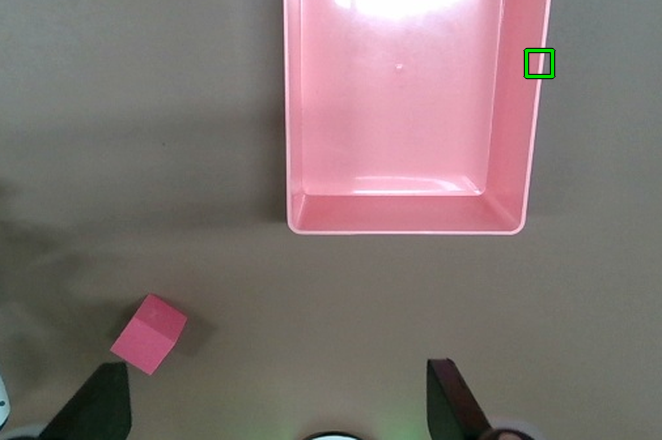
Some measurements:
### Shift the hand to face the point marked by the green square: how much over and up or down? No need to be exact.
right by 227mm, up by 136mm

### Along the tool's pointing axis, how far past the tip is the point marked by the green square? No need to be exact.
about 323mm

